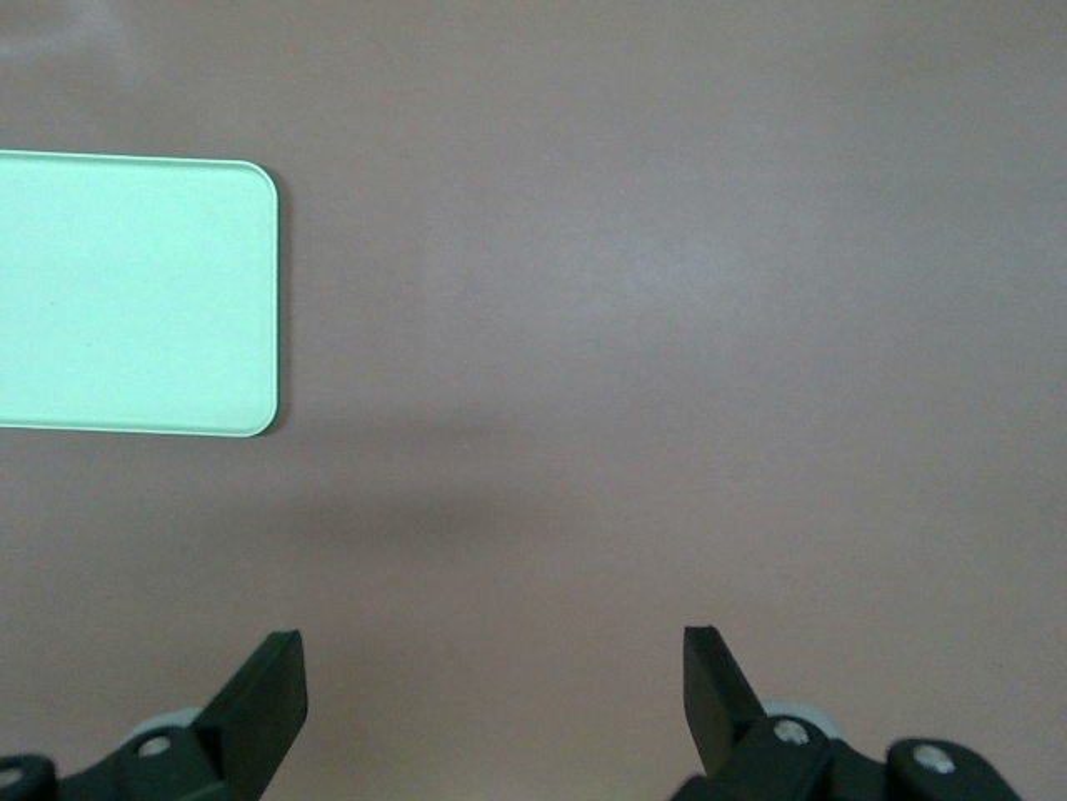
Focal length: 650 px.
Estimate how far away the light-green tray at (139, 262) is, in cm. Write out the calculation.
Physical size ≈ 26.8 cm
Edge pixels: (139, 157), (139, 431)
Apparent size = 431 − 157 = 274 px
Distance from the camera = focal length × physical size / apparent size = 650 × 26.8 / 274 = 63.6 cm
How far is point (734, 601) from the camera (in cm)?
66.6
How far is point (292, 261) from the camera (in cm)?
63.0
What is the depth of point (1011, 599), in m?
0.664
